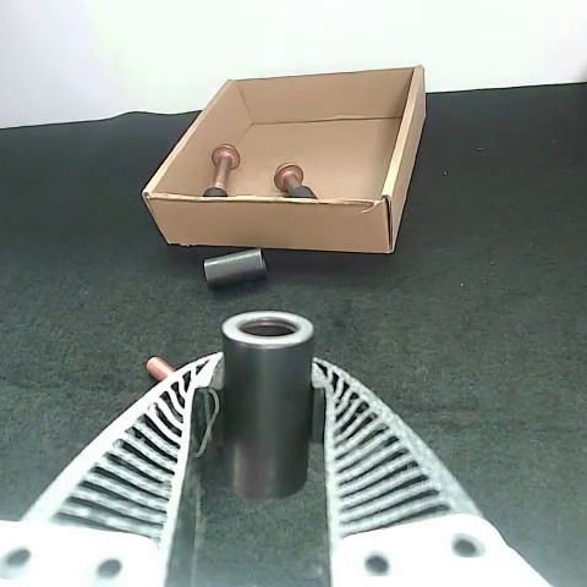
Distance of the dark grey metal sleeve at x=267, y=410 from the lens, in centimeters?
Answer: Close to 12 cm.
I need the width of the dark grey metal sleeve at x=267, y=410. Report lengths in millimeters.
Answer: I'd say 19 mm.
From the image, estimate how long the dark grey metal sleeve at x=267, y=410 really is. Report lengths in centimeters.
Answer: Approximately 4 cm.
